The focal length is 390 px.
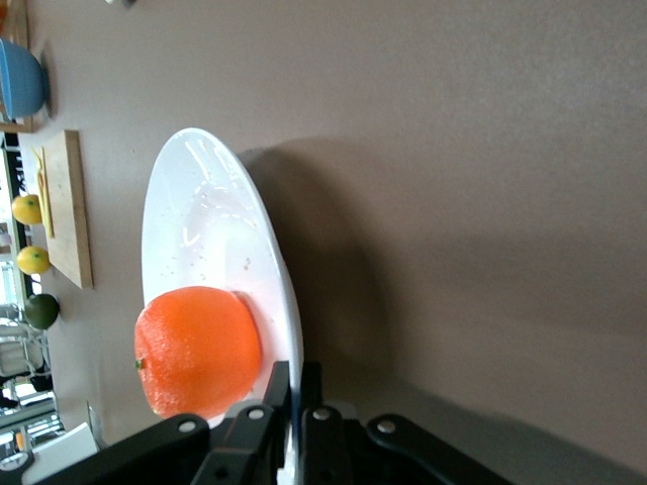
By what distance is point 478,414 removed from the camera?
141 millimetres

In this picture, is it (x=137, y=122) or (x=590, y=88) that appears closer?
(x=590, y=88)

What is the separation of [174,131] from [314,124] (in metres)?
0.170

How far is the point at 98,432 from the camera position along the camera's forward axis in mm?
678

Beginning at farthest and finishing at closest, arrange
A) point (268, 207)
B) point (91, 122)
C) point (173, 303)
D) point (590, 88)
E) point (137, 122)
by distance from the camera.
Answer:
point (91, 122) > point (137, 122) > point (268, 207) > point (173, 303) > point (590, 88)

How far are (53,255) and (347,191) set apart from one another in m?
0.770

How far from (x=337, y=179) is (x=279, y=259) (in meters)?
0.057

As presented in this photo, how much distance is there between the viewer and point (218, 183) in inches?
8.51

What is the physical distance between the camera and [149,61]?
335mm

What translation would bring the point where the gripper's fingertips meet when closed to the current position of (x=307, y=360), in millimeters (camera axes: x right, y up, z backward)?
(1, -3, -47)

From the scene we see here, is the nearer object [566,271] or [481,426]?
[566,271]

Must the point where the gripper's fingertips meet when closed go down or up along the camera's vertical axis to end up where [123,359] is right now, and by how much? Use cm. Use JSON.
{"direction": "down", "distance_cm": 8.8}

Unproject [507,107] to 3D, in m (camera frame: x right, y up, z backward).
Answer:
(0.057, 0.043, -0.123)

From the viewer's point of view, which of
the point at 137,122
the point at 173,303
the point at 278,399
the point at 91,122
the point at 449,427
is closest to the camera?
the point at 278,399

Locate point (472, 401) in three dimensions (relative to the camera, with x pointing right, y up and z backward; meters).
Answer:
(0.054, -0.058, -0.142)

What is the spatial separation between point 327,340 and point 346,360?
0.049 ft

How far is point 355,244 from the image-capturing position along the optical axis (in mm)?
177

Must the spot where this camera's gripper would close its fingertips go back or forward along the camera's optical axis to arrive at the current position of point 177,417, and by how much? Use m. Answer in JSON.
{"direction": "back", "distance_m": 0.052}

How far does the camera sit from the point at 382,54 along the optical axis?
15.6cm

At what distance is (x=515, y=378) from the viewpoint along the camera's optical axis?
13.0cm

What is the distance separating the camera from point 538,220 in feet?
0.393

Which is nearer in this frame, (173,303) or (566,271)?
(566,271)

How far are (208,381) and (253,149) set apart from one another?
13.0 centimetres

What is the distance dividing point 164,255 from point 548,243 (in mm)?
231

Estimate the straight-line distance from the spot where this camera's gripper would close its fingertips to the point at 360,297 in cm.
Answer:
4.6

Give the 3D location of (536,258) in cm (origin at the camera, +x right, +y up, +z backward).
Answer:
(6.5, -0.4, -12.1)

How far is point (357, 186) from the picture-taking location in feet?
0.567
